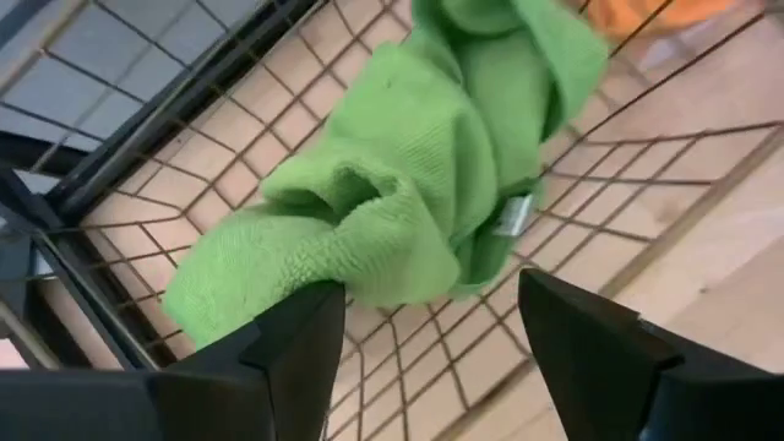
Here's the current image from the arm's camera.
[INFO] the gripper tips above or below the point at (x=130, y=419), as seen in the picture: above
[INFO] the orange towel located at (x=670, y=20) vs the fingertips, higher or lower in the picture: higher
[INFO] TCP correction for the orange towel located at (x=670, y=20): 6.1 inches right / 3.5 inches up
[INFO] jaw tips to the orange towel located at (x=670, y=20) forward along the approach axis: 6.6 inches
